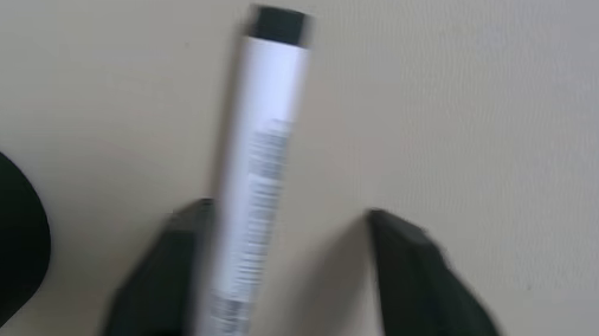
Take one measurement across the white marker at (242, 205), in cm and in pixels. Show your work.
Real size ≈ 1.6 cm
Edges: (216, 200), (274, 211)
Apparent size = √((274 − 216)² + (211 − 200)²) = 59 px
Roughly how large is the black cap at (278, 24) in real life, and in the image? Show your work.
Real size ≈ 1.1 cm
Edges: (256, 20), (303, 29)
Apparent size = √((303 − 256)² + (29 − 20)²) = 48 px
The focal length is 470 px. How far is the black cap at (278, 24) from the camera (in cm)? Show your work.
Depth = focal length × real size ÷ apparent size = 470 × 1.1 ÷ 48 = 10.8 cm
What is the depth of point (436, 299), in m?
0.086
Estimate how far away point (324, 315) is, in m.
0.138
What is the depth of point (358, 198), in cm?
12.6
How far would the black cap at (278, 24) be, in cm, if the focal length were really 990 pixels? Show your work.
Depth = focal length × real size ÷ apparent size = 990 × 1.1 ÷ 48 = 22.7 cm
